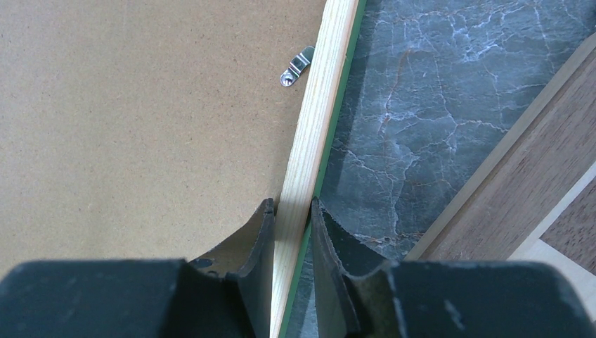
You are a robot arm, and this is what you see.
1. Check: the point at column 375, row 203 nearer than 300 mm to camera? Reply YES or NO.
YES
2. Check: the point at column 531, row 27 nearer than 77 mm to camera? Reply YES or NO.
NO
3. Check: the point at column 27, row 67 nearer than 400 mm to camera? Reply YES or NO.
YES
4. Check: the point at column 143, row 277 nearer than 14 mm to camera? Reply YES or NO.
NO
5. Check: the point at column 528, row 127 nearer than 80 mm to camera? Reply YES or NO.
NO
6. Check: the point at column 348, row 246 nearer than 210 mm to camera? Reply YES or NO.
YES
